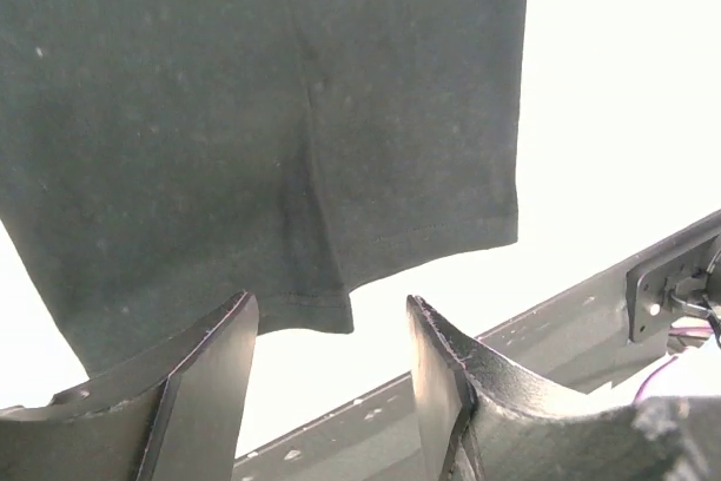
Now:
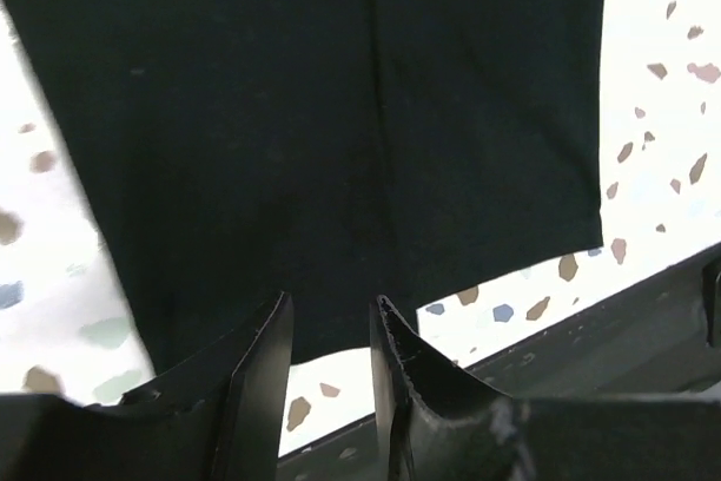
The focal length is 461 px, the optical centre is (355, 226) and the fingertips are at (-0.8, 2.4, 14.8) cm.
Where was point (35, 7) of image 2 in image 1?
out of view
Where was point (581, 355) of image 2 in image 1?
[514, 355]
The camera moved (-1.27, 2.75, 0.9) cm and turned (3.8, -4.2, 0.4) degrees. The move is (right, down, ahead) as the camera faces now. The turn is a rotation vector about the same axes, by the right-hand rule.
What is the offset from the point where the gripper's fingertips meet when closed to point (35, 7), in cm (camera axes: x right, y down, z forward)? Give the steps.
In image 1: out of view, so can't triangulate
Depth ≈ 15.0 cm
Right of the camera ≈ -10.6 cm
Down from the camera ≈ -7.2 cm
From the fingertips = (right, down, depth) − fingertips = (-10.6, -7.2, 15.0) − (-0.8, 2.4, 14.8) = (-9.8, -9.6, 0.2) cm
Between the fingers? no
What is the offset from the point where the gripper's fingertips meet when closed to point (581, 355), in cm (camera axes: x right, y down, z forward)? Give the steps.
In image 1: (514, 355)
Lens distortion: small
With the camera's turn undone = (514, 355) rotated by (-3.8, 4.2, -0.4) degrees = (558, 392)
Disparity in y = 392 − 355 = 37 px
Pixels from centre = 392 − 226 = 166 px
Depth = (focal length × move down − pixels from centre × move ahead) ÷ disparity = (461 × 2.75 − 166 × 0.9) ÷ 37 = (1267.75 − 149.4) ÷ 37 = 1118.35 ÷ 37 = 30.2 cm
Right of the camera ≈ 15.0 cm
Down from the camera ≈ 8.6 cm
From the fingertips = (right, down, depth) − fingertips = (15.0, 8.6, 30.2) − (-0.8, 2.4, 14.8) = (15.8, 6.2, 15.4) cm
Between the fingers? no
